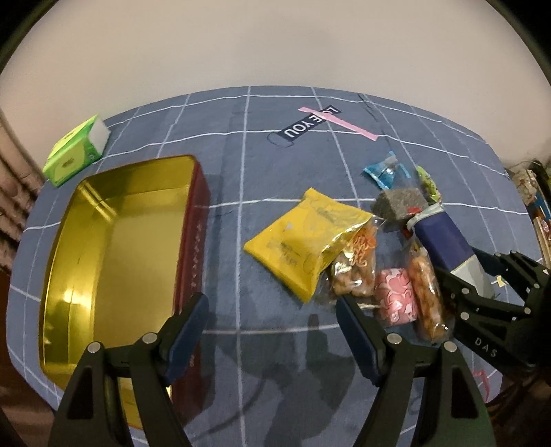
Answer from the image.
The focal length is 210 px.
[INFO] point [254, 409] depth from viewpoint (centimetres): 12
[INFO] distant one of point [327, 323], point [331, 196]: point [331, 196]
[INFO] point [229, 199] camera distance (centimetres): 21
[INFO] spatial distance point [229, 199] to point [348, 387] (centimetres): 21
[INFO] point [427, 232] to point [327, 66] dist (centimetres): 36
